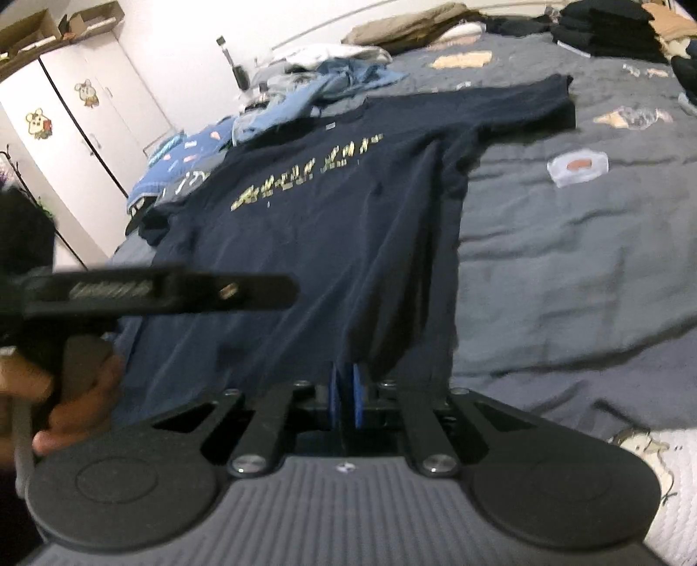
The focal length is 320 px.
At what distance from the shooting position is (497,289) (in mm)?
190

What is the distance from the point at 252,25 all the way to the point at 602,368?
228.4cm

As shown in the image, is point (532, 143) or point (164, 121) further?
point (164, 121)

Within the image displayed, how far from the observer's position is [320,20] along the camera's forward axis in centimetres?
136.3

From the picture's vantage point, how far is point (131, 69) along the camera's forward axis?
169.8 centimetres

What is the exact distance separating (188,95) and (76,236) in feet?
4.332

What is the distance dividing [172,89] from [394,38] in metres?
1.793

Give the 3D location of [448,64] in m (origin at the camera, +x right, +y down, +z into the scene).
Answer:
(0.287, -0.639, 0.711)

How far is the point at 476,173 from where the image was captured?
0.896 feet

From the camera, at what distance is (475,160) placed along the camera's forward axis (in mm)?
289

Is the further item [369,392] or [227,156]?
[227,156]

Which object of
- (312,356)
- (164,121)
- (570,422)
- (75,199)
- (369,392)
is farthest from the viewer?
(164,121)

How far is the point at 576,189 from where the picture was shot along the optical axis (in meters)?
0.202

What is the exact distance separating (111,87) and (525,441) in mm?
2794

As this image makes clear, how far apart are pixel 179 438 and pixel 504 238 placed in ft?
0.736

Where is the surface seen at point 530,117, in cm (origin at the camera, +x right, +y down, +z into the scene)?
(20.5, -19.4, 27.8)

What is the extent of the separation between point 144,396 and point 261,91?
1.229m

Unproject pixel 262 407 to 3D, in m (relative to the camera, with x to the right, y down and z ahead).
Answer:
(-0.022, 0.031, 0.082)

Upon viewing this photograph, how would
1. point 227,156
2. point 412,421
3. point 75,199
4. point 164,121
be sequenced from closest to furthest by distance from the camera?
1. point 412,421
2. point 227,156
3. point 75,199
4. point 164,121

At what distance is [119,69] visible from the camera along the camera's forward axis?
1.593 metres

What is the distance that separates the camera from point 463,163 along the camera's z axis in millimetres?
284

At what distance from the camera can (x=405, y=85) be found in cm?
64.9

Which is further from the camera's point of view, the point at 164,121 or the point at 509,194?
the point at 164,121
